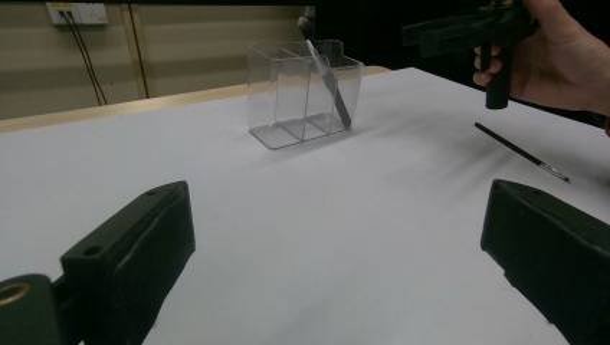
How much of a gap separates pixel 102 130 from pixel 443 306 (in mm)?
379

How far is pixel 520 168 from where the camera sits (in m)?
0.365

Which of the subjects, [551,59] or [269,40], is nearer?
[551,59]

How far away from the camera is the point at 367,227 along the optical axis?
25.9 centimetres

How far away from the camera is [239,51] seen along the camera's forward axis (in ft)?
5.201

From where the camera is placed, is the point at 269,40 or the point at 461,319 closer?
the point at 461,319

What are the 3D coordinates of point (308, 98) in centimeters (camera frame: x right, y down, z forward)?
(0.3, -8.1, 33.9)

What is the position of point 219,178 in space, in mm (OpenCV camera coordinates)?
(-82, 6, 297)

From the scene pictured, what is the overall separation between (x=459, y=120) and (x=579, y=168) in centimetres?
15.8

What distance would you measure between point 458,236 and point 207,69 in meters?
1.515

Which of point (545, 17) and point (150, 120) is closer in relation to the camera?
point (545, 17)

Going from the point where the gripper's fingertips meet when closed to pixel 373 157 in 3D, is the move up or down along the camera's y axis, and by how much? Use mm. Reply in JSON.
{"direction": "up", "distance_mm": 25}

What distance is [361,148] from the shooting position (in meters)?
0.373

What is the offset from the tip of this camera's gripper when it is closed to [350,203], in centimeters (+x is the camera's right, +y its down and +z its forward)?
(3.1, 2.0, 17.1)

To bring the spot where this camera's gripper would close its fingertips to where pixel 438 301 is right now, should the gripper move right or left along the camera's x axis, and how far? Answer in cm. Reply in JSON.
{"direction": "right", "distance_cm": 7.8}

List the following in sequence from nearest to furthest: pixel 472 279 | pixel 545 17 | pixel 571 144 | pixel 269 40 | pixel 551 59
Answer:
pixel 472 279 < pixel 545 17 < pixel 551 59 < pixel 571 144 < pixel 269 40

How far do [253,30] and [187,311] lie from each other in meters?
1.621

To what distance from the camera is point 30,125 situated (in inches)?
15.26

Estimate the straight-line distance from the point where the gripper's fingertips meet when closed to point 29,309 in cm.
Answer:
8.5

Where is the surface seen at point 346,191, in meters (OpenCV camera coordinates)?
(0.038, 0.018, 0.297)

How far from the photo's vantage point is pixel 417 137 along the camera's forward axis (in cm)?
41.2

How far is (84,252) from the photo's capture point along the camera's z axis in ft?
0.188

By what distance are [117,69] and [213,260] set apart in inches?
54.03

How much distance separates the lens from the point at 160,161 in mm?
311

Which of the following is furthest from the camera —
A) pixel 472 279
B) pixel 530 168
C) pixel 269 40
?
pixel 269 40

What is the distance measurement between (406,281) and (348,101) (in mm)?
232

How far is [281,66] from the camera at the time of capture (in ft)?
0.986
